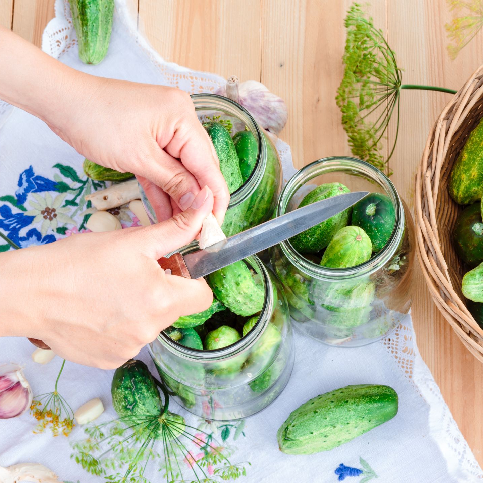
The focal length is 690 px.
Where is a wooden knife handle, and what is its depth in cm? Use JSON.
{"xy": [164, 265], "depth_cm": 41.4}
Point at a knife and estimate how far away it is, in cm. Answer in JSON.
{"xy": [253, 240], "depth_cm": 41.1}
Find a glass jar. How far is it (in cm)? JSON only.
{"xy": [352, 287], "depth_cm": 45.0}
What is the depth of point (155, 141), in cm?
44.0
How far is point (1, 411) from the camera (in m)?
0.518
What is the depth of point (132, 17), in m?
0.589
